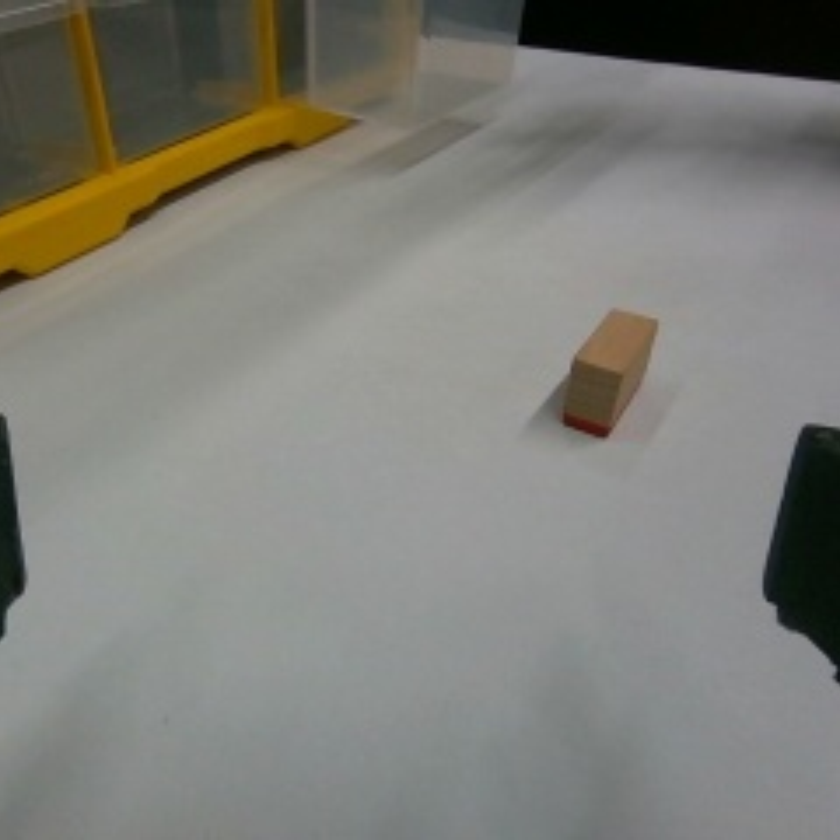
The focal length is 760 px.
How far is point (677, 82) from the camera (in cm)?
53.3
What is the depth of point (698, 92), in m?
0.512
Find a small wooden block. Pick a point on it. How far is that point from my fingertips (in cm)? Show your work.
Where the fingertips would meet: pixel (386, 471), depth ~ 11.4 cm
Small wooden block: pixel (607, 372), depth ~ 21.7 cm
Forward = object depth - fingertip depth = 21.7 - 11.4 = 10.3 cm
Right of the fingertips ~ 7.2 cm
Down from the fingertips ~ -2.1 cm
Distance = sqrt(forward**2 + right**2 + down**2) = sqrt(10.3**2 + 7.2**2 + (-2.1)**2) = 12.7 cm
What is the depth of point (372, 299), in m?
0.302
